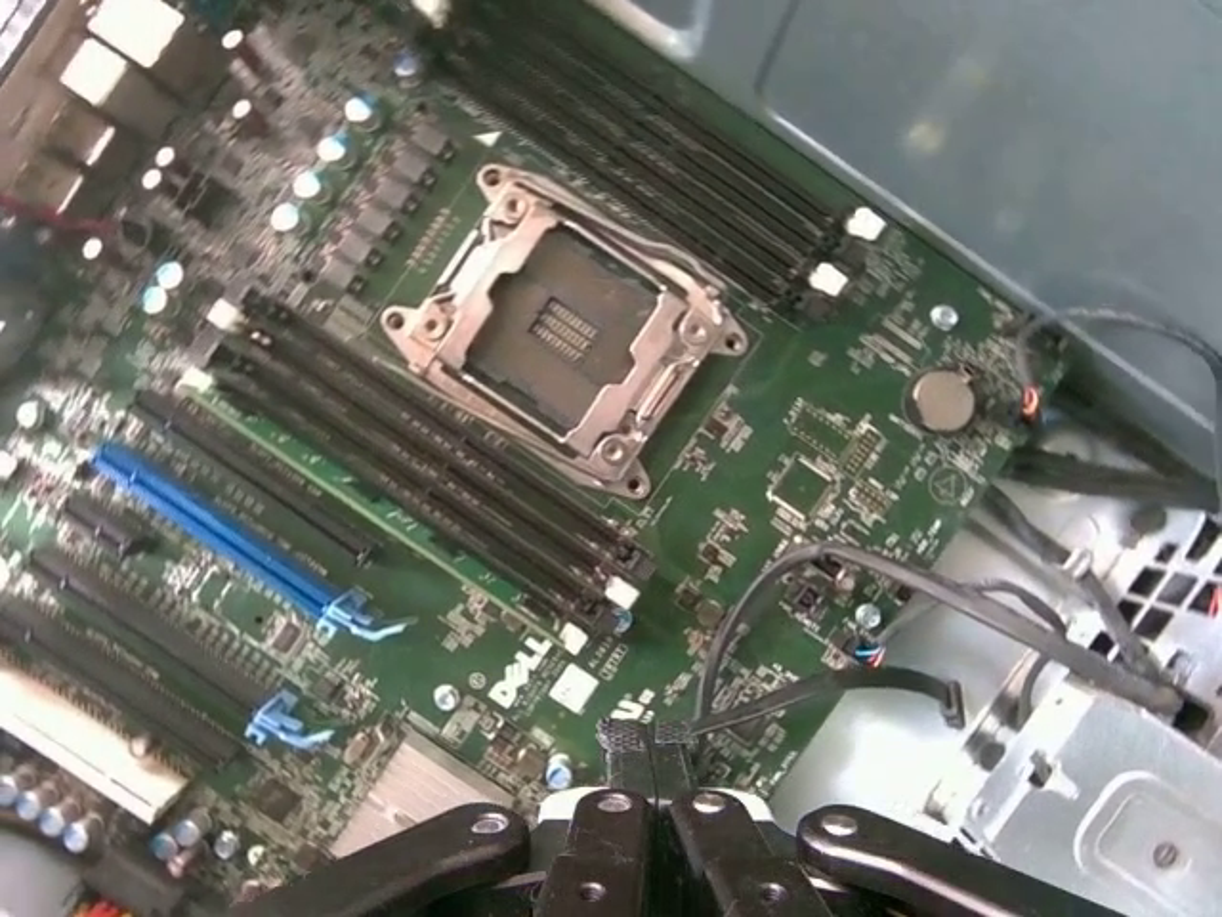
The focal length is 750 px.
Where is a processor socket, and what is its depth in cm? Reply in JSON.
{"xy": [566, 325], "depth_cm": 24.5}
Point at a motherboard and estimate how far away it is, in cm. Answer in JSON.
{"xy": [461, 352], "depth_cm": 23.6}
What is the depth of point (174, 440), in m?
0.24
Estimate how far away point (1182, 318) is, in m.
0.20
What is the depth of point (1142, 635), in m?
0.24
